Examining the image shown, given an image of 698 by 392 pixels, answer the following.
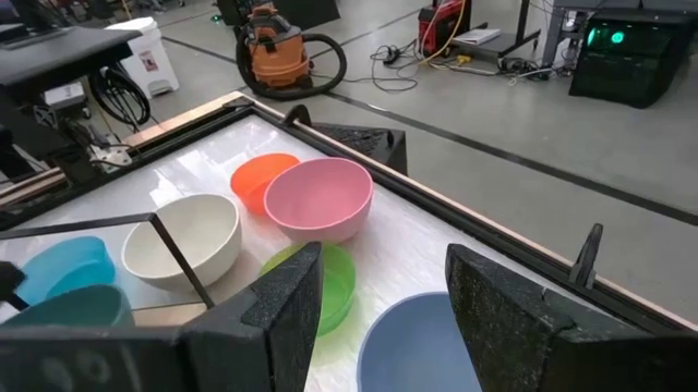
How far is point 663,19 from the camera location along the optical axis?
1.93 metres

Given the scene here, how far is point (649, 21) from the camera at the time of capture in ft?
6.43

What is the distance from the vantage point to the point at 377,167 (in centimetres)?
61.5

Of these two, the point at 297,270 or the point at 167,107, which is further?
the point at 167,107

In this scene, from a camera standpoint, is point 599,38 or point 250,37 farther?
point 250,37

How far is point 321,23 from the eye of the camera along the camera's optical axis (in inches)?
176.18

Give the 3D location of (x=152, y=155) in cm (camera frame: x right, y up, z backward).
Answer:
(-44.7, 9.5, -77.9)

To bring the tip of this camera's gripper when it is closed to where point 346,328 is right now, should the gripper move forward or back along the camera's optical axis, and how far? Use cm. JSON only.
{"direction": "forward", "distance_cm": 29.9}

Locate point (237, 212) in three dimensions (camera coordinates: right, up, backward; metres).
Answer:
(-0.157, -0.020, -0.475)

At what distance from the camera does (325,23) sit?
14.848 ft

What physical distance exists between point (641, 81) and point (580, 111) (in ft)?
1.15

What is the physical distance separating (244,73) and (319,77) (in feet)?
2.18

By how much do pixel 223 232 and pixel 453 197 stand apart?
1452mm

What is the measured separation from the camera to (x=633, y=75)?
7.009 feet

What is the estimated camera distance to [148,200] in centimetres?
66.8

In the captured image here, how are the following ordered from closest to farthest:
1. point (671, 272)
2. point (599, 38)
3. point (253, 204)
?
point (253, 204)
point (671, 272)
point (599, 38)

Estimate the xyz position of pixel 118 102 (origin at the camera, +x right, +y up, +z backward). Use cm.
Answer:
(-108.2, 43.7, -161.0)

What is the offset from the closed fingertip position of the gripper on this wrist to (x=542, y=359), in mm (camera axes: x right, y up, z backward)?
(22, -9, 49)

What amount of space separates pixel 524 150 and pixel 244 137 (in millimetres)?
1726

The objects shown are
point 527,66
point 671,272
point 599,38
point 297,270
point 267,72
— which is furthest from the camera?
point 267,72

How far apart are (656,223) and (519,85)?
4.839 feet

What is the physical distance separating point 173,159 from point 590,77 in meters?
2.60

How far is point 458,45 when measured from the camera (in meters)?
3.11

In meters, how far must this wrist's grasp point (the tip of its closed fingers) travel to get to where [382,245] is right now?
0.39

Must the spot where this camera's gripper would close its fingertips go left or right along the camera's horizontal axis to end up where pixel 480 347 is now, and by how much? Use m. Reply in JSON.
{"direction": "right", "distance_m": 0.019}

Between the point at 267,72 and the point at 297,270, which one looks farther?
the point at 267,72

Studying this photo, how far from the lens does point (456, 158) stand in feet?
6.75
